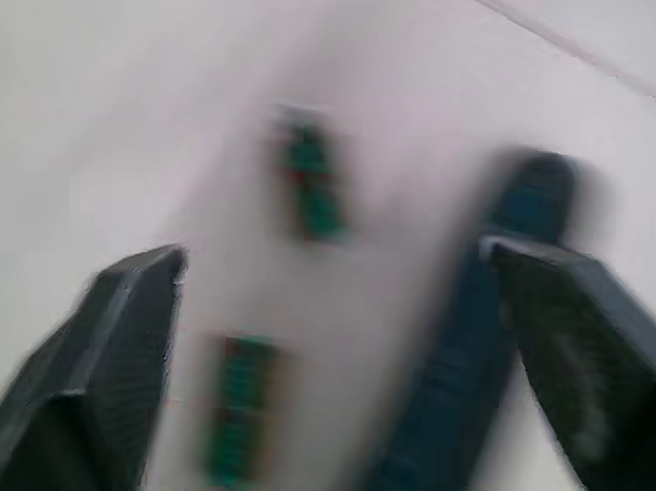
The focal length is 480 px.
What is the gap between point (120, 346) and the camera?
6.8cm

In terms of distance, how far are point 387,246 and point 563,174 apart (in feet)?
0.23

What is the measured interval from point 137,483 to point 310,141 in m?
0.13

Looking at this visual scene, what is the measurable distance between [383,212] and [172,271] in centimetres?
9.8

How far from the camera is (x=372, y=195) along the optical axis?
17.6 cm

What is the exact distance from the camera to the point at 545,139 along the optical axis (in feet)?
0.61

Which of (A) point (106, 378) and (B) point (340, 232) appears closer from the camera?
(A) point (106, 378)

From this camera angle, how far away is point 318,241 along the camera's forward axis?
0.17 meters

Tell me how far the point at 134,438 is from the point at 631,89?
21.6cm

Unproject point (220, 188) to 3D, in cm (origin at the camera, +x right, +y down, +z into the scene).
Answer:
(-4.0, -2.1, 17.2)

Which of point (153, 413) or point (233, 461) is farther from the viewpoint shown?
point (233, 461)

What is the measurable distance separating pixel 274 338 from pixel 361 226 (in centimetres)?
5.0

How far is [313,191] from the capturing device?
17.5 cm

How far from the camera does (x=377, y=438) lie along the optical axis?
0.515 ft

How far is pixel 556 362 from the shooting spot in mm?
78

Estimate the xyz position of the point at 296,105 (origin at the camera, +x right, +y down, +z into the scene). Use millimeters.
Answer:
(-12, -54, 181)

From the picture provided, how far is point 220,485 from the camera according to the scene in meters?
0.15

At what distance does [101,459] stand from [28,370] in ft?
0.05

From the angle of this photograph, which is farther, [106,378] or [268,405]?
[268,405]

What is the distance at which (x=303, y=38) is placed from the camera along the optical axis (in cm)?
18.8

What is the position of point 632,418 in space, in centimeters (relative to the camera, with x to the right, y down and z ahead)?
(3.9, 2.2, 6.3)
